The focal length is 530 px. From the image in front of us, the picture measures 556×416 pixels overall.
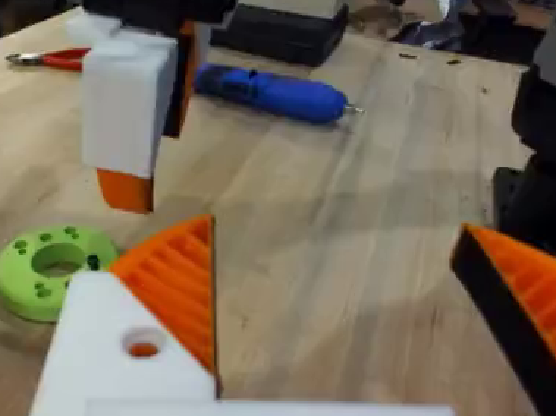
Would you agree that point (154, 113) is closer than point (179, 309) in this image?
No

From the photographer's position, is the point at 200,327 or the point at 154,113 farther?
the point at 154,113

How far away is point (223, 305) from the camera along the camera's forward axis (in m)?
0.39

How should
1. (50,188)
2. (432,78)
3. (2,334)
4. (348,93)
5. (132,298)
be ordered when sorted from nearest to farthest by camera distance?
1. (132,298)
2. (2,334)
3. (50,188)
4. (348,93)
5. (432,78)

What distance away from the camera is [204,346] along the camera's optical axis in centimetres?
13.8

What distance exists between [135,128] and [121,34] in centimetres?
4.4

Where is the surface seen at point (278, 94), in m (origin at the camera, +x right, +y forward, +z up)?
(-0.001, 0.632, 0.133)

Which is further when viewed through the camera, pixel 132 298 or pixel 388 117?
pixel 388 117

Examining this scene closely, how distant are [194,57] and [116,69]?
7.2 cm

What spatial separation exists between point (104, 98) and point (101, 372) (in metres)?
0.16

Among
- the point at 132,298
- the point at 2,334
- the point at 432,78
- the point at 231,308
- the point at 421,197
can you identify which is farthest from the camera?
the point at 432,78

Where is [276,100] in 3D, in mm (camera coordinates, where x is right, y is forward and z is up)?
(-3, 635, 127)

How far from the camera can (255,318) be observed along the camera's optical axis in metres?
0.38

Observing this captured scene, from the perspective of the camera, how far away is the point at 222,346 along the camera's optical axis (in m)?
0.35

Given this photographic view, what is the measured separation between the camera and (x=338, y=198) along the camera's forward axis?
519 mm

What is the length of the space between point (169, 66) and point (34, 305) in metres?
0.19

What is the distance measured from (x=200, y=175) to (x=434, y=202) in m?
0.23

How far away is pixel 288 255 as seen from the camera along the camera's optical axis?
44.2cm

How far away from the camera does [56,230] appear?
39.4 centimetres

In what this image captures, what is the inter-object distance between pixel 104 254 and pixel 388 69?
1.919 ft

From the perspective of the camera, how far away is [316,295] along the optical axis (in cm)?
40.8

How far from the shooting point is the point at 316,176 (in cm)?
54.7

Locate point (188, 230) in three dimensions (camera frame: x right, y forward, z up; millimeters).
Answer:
(-29, 173, -7)
